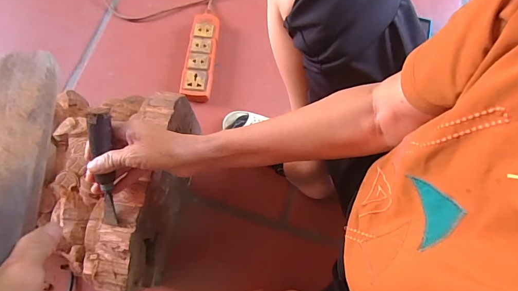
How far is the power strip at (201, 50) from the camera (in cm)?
75.4
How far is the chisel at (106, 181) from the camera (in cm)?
41.4
